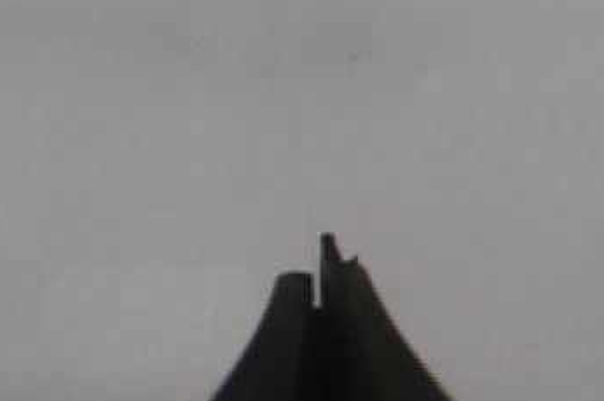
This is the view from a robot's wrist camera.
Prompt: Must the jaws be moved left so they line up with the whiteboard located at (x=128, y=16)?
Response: yes

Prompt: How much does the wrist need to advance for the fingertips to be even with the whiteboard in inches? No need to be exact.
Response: about 8 in

